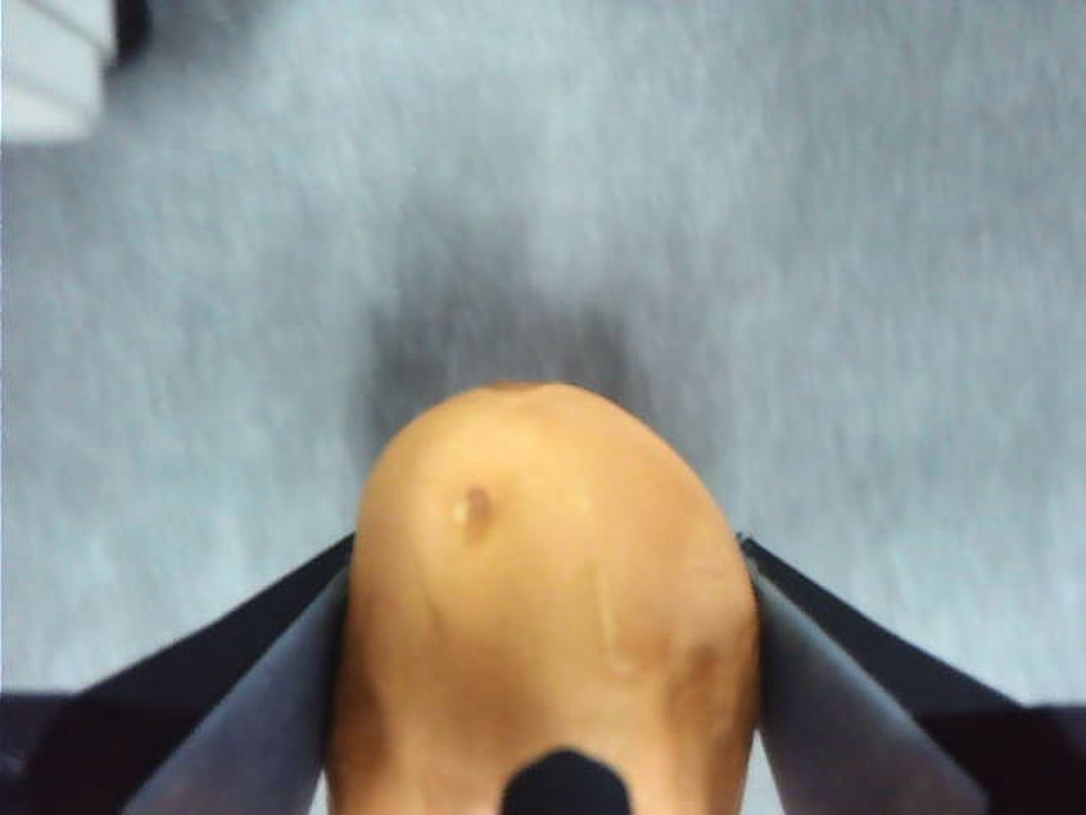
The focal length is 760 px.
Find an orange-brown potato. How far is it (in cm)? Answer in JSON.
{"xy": [552, 595], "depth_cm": 8.4}
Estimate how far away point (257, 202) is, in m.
0.148
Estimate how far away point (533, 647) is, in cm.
8.3
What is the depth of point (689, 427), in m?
0.146
